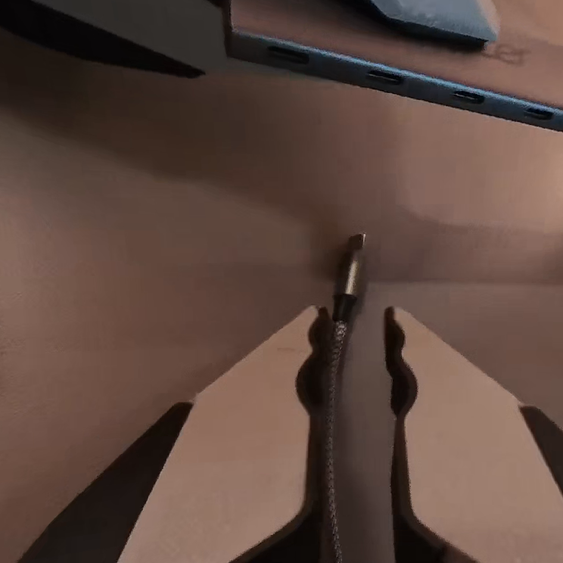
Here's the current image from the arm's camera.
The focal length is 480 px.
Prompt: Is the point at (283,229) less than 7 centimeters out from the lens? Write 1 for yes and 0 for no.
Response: 0

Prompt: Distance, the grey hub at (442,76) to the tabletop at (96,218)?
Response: 10.1 centimeters

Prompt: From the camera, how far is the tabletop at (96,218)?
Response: 15.1 centimeters

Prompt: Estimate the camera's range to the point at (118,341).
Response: 14.1 centimeters

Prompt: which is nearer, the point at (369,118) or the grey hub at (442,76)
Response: the grey hub at (442,76)

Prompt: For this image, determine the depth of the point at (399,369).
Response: 10.3 centimeters

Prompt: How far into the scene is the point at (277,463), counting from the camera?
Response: 7.8 centimeters

